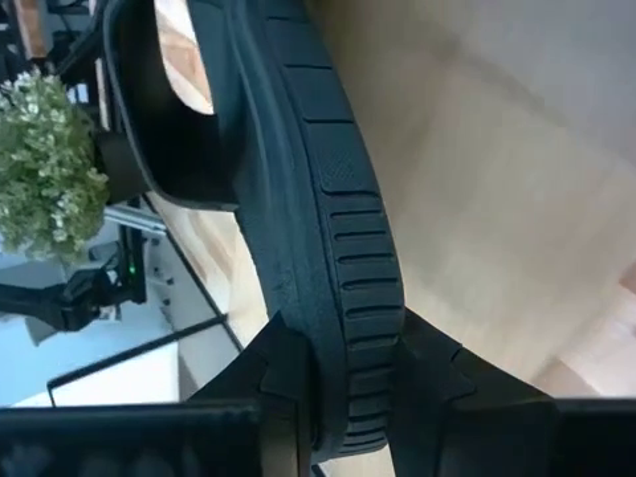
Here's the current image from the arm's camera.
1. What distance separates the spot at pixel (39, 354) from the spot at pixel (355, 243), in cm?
427.1
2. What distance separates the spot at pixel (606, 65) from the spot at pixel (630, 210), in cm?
3.6
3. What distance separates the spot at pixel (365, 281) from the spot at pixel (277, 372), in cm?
2.6
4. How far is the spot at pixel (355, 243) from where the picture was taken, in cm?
8.4
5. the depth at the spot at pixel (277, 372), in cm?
6.5
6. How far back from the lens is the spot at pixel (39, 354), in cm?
352.2
